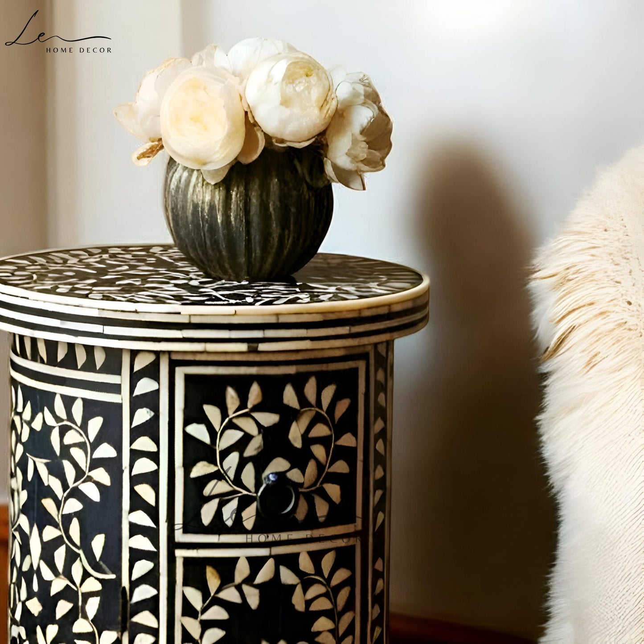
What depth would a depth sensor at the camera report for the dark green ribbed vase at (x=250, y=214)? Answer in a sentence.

The distance from the camera to the dark green ribbed vase at (x=250, y=214) is 123 cm.

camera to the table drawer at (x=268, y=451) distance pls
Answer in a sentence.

Judging by eye, the table drawer at (x=268, y=451) is 116 cm from the camera.

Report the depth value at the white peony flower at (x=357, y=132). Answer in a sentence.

The distance from the camera to the white peony flower at (x=357, y=132) is 123 cm.

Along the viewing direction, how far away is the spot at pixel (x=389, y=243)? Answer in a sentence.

The spot at pixel (x=389, y=243) has a depth from the camera of 156 cm.

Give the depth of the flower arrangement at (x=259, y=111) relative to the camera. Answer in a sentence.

The depth of the flower arrangement at (x=259, y=111) is 119 cm.

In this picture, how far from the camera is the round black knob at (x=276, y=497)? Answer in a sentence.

Looking through the camera, the round black knob at (x=276, y=497) is about 117 cm away.

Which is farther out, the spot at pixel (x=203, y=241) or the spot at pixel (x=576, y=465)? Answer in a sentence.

Of the two, the spot at pixel (x=203, y=241) and the spot at pixel (x=576, y=465), the farther is the spot at pixel (x=203, y=241).

